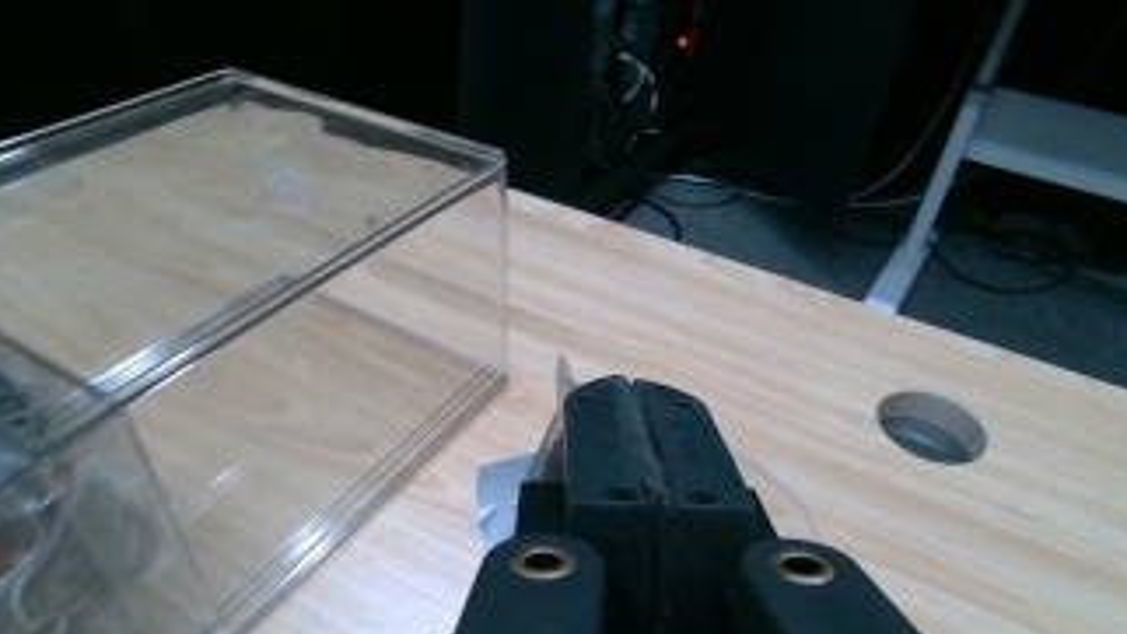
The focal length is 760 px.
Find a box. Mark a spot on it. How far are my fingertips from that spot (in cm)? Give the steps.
Where the fingertips would meet: pixel (625, 464), depth ~ 11.2 cm
Box: pixel (218, 253), depth ~ 37.0 cm
Ahead = object depth - fingertip depth = 37.0 - 11.2 = 25.8 cm
Right of the fingertips ~ -17.8 cm
Down from the fingertips ~ -8.7 cm
Straight-line distance = sqrt(ahead**2 + right**2 + down**2) = sqrt(25.8**2 + (-17.8)**2 + (-8.7)**2) = 32.5 cm
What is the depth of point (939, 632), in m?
0.273
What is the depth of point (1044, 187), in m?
1.819
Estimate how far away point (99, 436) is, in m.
0.180
